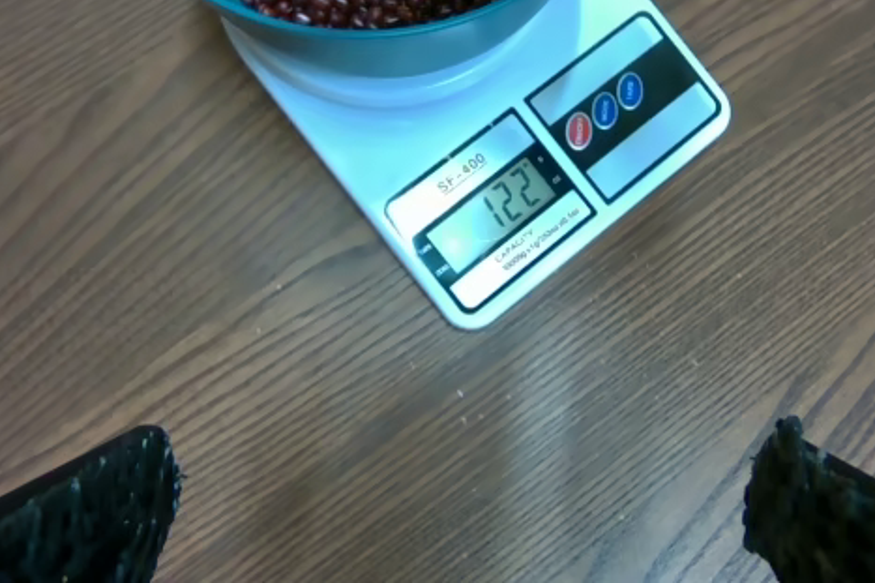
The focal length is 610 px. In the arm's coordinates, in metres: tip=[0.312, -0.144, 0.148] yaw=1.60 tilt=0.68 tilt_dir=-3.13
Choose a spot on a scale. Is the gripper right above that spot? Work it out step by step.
Scale: pixel (495, 154)
Where the gripper would land: (466, 414)
Offset right in the image ≈ 0.010 m
Offset up in the image ≈ 0.103 m
Image right, in the arm's axes = (cos(yaw), sin(yaw)) = (cos(1.60), sin(1.60)) = (-0.029, 1.000)
Image up, in the arm's axes = (-sin(yaw), cos(yaw)) = (-1.000, -0.029)
Move = offset right × image right + offset up × image up = 0.010 × (-0.029, 1.000) + 0.103 × (-1.000, -0.029) = (-0.103, 0.007) m
Target = tip + move = (0.312, -0.144) + (-0.103, 0.007) = (0.209, -0.137) m
Distance to move = √((-0.103)² + 0.007²) = 0.103 m
Lined up (within 0.02 m)? 0.103 ≥ 0.02, so no
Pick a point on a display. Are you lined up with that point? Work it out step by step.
Display: pixel (512, 197)
Where the gripper would land: (466, 414)
Offset right in the image ≈ 0.018 m
Offset up in the image ≈ 0.086 m
Image right, in the arm's axes = (cos(yaw), sin(yaw)) = (cos(1.60), sin(1.60)) = (-0.029, 1.000)
Image up, in the arm's axes = (-sin(yaw), cos(yaw)) = (-1.000, -0.029)
Move = offset right × image right + offset up × image up = 0.018 × (-0.029, 1.000) + 0.086 × (-1.000, -0.029) = (-0.087, 0.016) m
Target = tip + move = (0.312, -0.144) + (-0.087, 0.016) = (0.225, -0.128) m
Distance to move = √((-0.087)² + 0.016²) = 0.088 m
Lined up (within 0.02 m)? 0.088 ≥ 0.02, so no
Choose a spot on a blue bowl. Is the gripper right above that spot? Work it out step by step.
Blue bowl: pixel (411, 51)
Where the gripper would land: (466, 414)
Offset right in the image ≈ -0.019 m
Offset up in the image ≈ 0.111 m
Image right, in the arm's axes = (cos(yaw), sin(yaw)) = (cos(1.60), sin(1.60)) = (-0.029, 1.000)
Image up, in the arm's axes = (-sin(yaw), cos(yaw)) = (-1.000, -0.029)
Move = offset right × image right + offset up × image up = -0.019 × (-0.029, 1.000) + 0.111 × (-1.000, -0.029) = (-0.110, -0.022) m
Target = tip + move = (0.312, -0.144) + (-0.110, -0.022) = (0.202, -0.166) m
Distance to move = √((-0.110)² + (-0.022)²) = 0.112 m
Lined up (within 0.02 m)? 0.112 ≥ 0.02, so no
